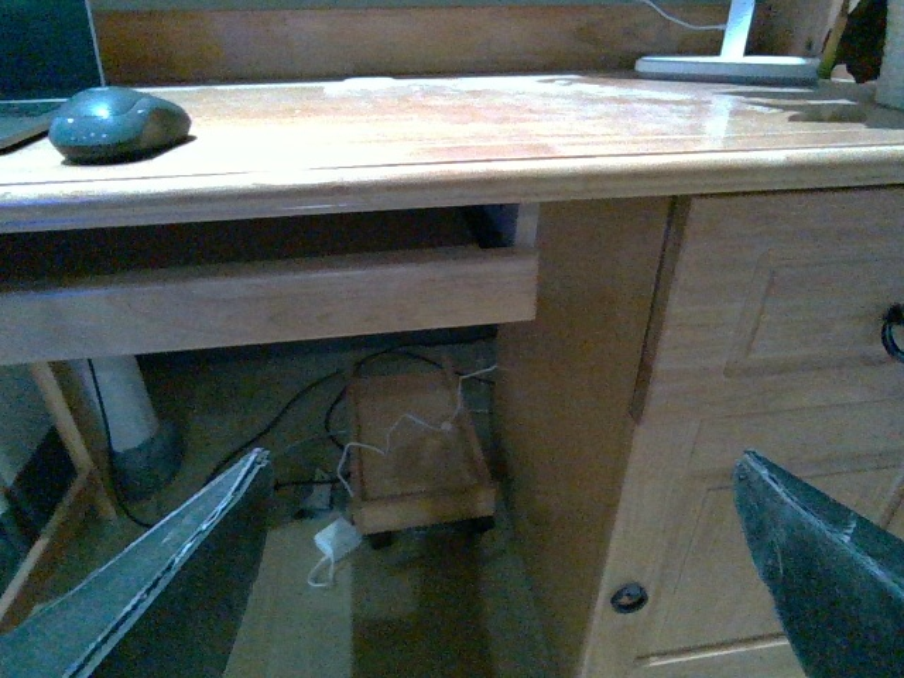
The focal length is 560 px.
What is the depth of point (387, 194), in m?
0.305
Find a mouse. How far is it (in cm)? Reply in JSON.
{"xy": [117, 122], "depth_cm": 32.3}
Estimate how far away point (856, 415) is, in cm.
48.5
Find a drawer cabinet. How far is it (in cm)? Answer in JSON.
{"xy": [762, 424], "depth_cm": 47.6}
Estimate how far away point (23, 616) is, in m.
0.850
